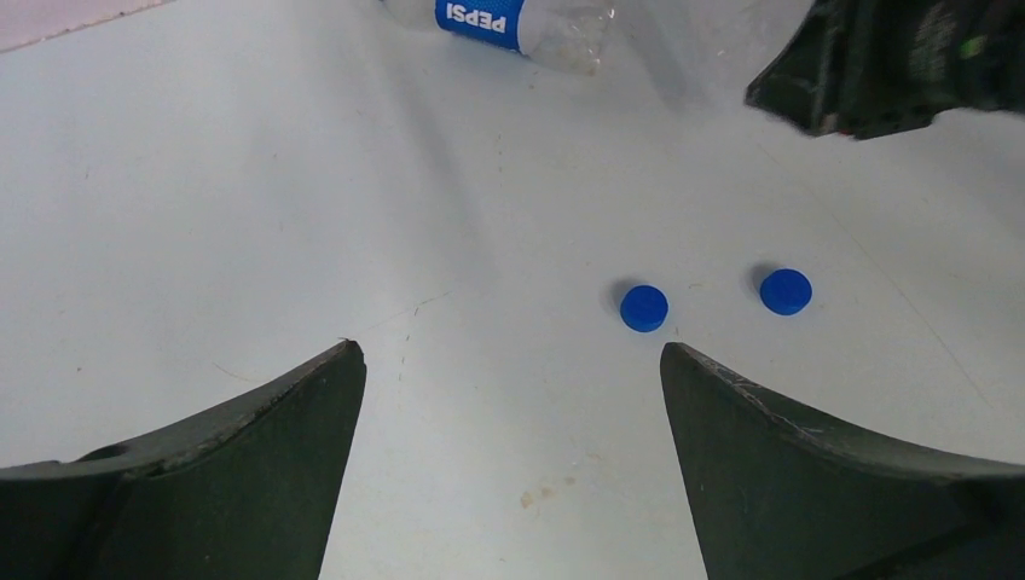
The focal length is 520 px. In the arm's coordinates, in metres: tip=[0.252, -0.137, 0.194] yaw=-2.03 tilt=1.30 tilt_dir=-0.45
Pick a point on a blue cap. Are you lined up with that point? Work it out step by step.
Blue cap: at (646, 305)
Going straight down, the gripper lands at: (525, 444)
Error right in the image: about 0.081 m
Error up in the image: about 0.087 m
Image right, in the arm's axes = (cos(yaw), sin(yaw)) = (cos(-2.03), sin(-2.03)) = (-0.443, -0.896)
Image up, in the arm's axes = (-sin(yaw), cos(yaw)) = (0.896, -0.443)
Move = error right * image right + error up * image up = 0.081 * (-0.443, -0.896) + 0.087 * (0.896, -0.443) = (0.042, -0.111) m
Goal = tip + move = (0.252, -0.137) + (0.042, -0.111) = (0.294, -0.248) m
Distance to move = sqrt(0.042^2 + (-0.111)^2) = 0.119 m
Lined up (within 0.02 m)? 0.119 >= 0.02, so no
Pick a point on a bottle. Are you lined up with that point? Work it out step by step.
Bottle: at (549, 29)
Going straight down, the gripper lands at: (525, 444)
Error right in the image: about 0.024 m
Error up in the image: about 0.310 m
Image right, in the arm's axes = (cos(yaw), sin(yaw)) = (cos(-2.03), sin(-2.03)) = (-0.443, -0.896)
Image up, in the arm's axes = (-sin(yaw), cos(yaw)) = (0.896, -0.443)
Move = error right * image right + error up * image up = 0.024 * (-0.443, -0.896) + 0.310 * (0.896, -0.443) = (0.267, -0.159) m
Goal = tip + move = (0.252, -0.137) + (0.267, -0.159) = (0.519, -0.296) m
Distance to move = sqrt(0.267^2 + (-0.159)^2) = 0.311 m
Lined up (within 0.02 m)? 0.311 >= 0.02, so no
